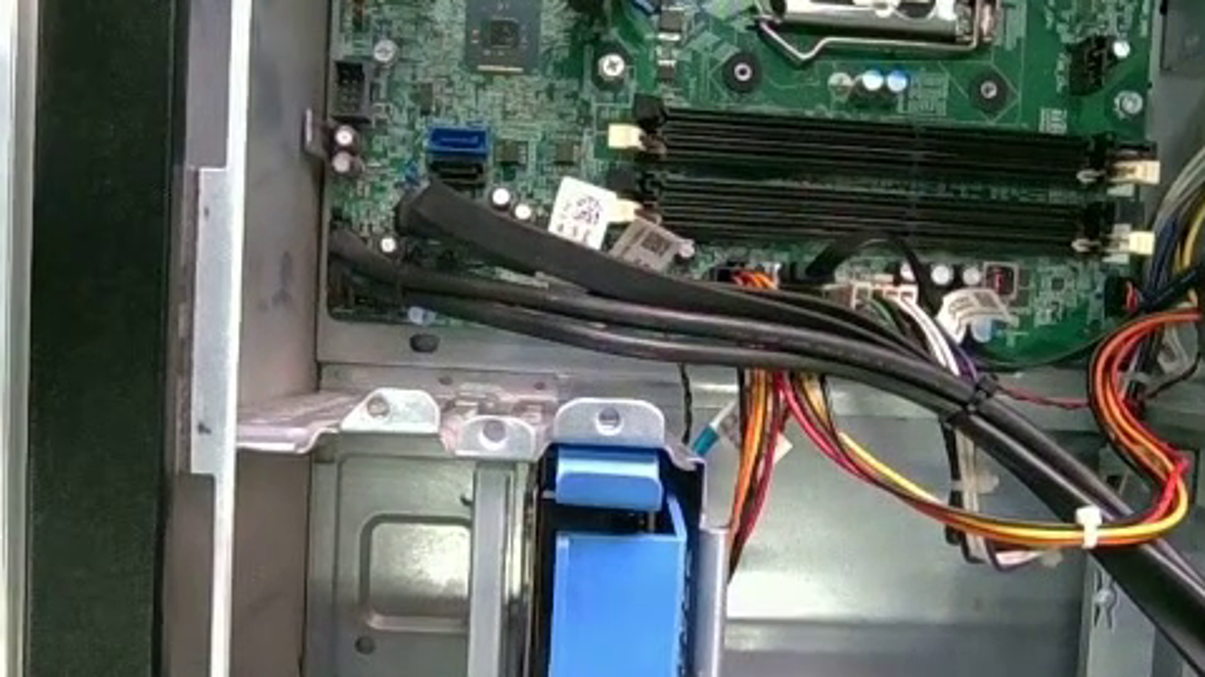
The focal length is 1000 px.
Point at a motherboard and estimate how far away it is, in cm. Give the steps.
Location: (771, 23)
Edge pixels: (334, 42), (1151, 69)
Span in the image = √((1151 - 334)² + (69 - 42)²) = 817 px
True span ≈ 24.8 cm
Depth = focal length × true span / span in the image = 1000 × 24.8 / 817 = 30.4 cm
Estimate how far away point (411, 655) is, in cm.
31.4
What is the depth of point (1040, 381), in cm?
31.0
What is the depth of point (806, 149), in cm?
29.4
